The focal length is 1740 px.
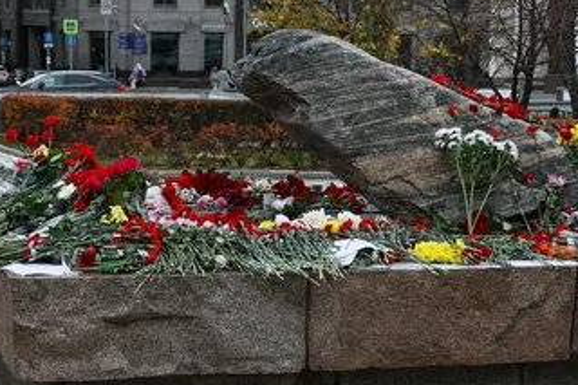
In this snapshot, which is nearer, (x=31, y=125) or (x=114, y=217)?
(x=114, y=217)

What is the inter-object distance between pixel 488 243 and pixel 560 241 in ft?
1.27

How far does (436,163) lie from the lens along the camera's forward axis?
30.4 feet

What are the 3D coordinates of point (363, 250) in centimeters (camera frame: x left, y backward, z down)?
(-36, -841, 28)

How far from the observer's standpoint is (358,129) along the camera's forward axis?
9330 mm

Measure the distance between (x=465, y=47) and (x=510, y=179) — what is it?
903 inches

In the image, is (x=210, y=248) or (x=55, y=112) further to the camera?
(x=55, y=112)

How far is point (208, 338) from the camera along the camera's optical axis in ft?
26.1

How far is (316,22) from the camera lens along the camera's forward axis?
37.7 metres

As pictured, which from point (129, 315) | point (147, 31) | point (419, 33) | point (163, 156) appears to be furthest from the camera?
point (147, 31)

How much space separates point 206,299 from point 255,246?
1.45 ft

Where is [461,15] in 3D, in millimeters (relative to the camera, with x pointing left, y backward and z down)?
(-3199, -32469, -3286)

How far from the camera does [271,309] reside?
26.3ft

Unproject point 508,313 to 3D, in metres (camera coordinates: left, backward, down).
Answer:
(-1.05, -8.38, 0.58)

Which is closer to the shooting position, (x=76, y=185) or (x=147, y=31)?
(x=76, y=185)

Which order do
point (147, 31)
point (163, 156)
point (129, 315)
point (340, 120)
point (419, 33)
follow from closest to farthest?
point (129, 315)
point (340, 120)
point (163, 156)
point (419, 33)
point (147, 31)

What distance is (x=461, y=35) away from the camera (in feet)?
103

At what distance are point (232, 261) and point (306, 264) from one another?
34 cm

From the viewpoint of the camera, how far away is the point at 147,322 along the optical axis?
7839 mm

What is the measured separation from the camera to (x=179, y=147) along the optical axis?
27987mm

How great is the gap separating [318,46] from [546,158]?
4.57ft

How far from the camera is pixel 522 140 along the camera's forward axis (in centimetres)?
956

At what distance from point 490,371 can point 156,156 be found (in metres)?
19.2
